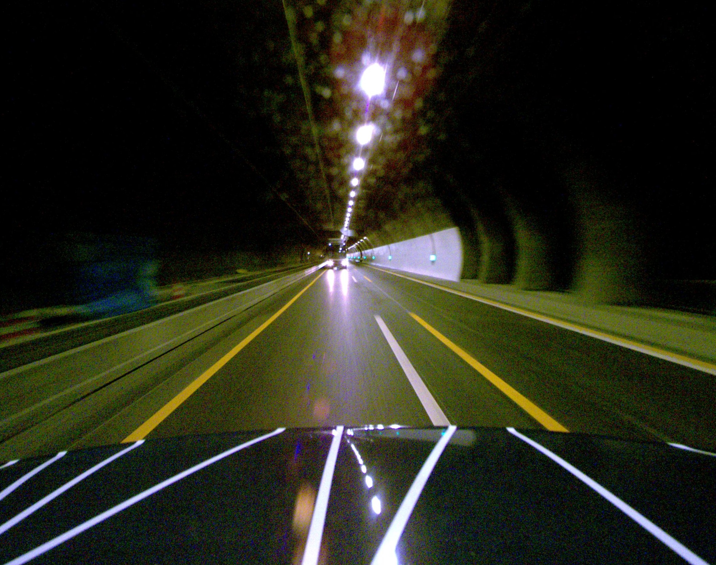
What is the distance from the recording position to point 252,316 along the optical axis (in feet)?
30.8

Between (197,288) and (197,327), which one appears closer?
(197,327)

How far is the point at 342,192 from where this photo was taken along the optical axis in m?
31.7

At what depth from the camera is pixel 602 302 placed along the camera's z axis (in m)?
8.54

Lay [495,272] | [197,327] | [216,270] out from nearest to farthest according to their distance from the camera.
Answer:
[197,327], [495,272], [216,270]

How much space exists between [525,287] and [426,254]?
14.1 meters

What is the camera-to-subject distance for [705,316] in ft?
23.6

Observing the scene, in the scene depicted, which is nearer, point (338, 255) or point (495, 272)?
point (495, 272)

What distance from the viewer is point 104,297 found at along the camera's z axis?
8799 mm

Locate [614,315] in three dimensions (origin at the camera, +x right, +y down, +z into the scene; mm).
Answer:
(5901, 725, 8102)

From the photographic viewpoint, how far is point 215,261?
26501mm

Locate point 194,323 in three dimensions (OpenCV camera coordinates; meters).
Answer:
(-3.30, 0.82, 6.59)

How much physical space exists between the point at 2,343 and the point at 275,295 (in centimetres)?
907

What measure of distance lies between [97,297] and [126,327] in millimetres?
1392

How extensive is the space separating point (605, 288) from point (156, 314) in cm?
1240

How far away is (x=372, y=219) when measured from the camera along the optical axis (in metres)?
40.9

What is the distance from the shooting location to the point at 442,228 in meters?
20.4

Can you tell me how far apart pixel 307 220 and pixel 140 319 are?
45517 mm

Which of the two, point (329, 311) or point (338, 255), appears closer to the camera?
point (329, 311)

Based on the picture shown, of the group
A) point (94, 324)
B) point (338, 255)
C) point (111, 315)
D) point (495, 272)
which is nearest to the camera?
point (94, 324)

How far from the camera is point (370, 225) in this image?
149 feet

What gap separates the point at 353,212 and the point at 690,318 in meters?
37.1

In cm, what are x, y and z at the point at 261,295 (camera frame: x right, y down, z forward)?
(-355, 45, 1191)
